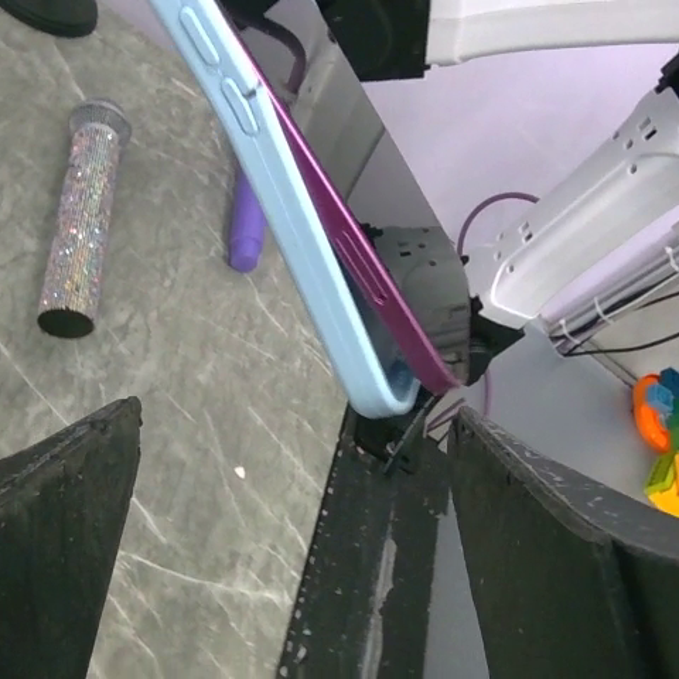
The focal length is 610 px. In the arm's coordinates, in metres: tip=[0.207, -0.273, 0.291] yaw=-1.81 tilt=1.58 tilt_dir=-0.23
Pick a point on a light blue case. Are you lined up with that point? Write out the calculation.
Light blue case: pixel (379, 389)
Going straight down, the gripper lands at: (36, 650)
Offset right in the picture ~ 0.015 m
Offset up in the picture ~ 0.004 m
Picture right, in the arm's axes = (cos(yaw), sin(yaw)) = (cos(-1.81), sin(-1.81)) = (-0.237, -0.972)
Picture up, in the arm's axes = (-sin(yaw), cos(yaw)) = (0.972, -0.237)
Move = offset right * picture right + offset up * picture up = 0.015 * (-0.237, -0.972) + 0.004 * (0.972, -0.237) = (0.000, -0.016) m
Target = tip + move = (0.207, -0.273) + (0.000, -0.016) = (0.207, -0.289) m
Distance to move = sqrt(0.000**2 + (-0.016)**2) = 0.016 m
Lined up (within 0.02 m)? 0.016 < 0.02, so yes
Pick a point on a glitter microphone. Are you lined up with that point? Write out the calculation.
Glitter microphone: pixel (101, 130)
Going straight down, the gripper lands at: (36, 650)
Offset right in the picture ~ -0.072 m, after correcting for the viewing angle (in raw pixels, the point is right of the landing spot)
Offset up in the picture ~ 0.374 m
Picture right, in the arm's axes = (cos(yaw), sin(yaw)) = (cos(-1.81), sin(-1.81)) = (-0.237, -0.972)
Picture up, in the arm's axes = (-sin(yaw), cos(yaw)) = (0.972, -0.237)
Move = offset right * picture right + offset up * picture up = -0.072 * (-0.237, -0.972) + 0.374 * (0.972, -0.237) = (0.381, -0.019) m
Target = tip + move = (0.207, -0.273) + (0.381, -0.019) = (0.588, -0.292) m
Distance to move = sqrt(0.381**2 + (-0.019)**2) = 0.381 m
Lined up (within 0.02 m)? 0.381 >= 0.02, so no
